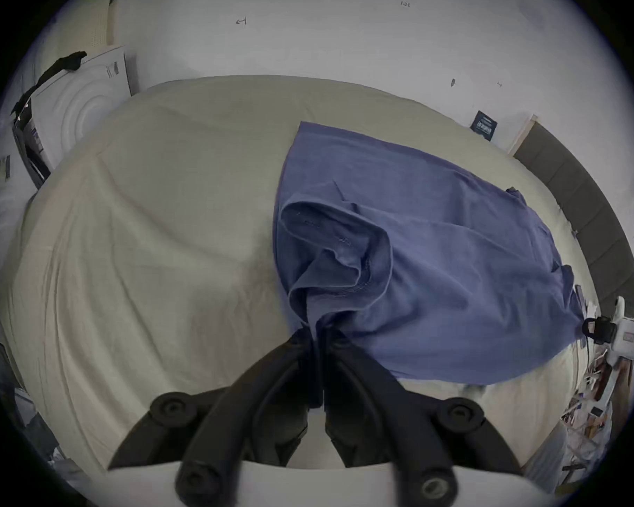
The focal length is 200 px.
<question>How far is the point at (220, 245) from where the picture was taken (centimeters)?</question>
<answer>around 14.1 centimeters</answer>
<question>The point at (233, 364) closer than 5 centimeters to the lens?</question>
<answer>no</answer>
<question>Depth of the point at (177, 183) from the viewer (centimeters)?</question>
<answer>around 16.8 centimeters</answer>
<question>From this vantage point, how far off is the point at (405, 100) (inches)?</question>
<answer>around 23.9 inches</answer>
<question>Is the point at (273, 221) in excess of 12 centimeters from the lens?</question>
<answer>yes</answer>
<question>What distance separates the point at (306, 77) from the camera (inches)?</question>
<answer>around 24.4 inches</answer>
